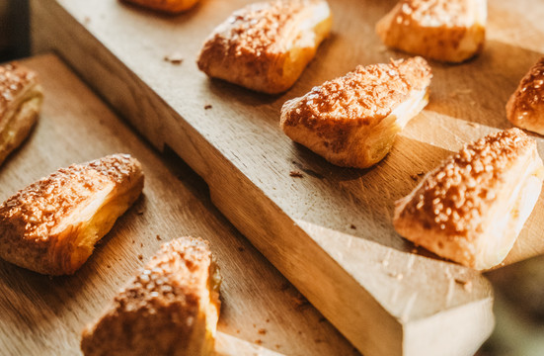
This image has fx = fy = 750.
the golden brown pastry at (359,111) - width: 5 cm
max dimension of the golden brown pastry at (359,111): 8 cm
